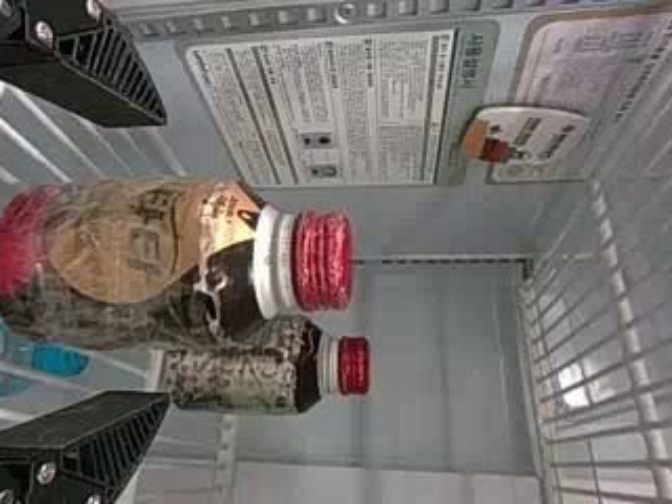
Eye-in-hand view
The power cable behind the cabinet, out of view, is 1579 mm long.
(1) Kindly provide the distance between the bottle at [108, 253] and the point at [38, 114]. Answer in cm. Just the number.
Solution: 8.8
(2) Could you estimate how far the bottle at [108, 253] is from the camera (cm)? Just the number.
Solution: 15.0
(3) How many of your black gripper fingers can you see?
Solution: Two.
(4) distance camera the point at [208, 253]
Answer in cm. Just the number.
Solution: 14.8
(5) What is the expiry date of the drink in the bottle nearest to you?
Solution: Can't tell from the photo.
(6) Identify whichever of the point at [38, 114] and the point at [570, 374] lies farther from the camera.
Solution: point at [570, 374]
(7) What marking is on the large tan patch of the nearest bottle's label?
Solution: It has large dark Korean lettering on it.
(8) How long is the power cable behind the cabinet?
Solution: 1579 mm.
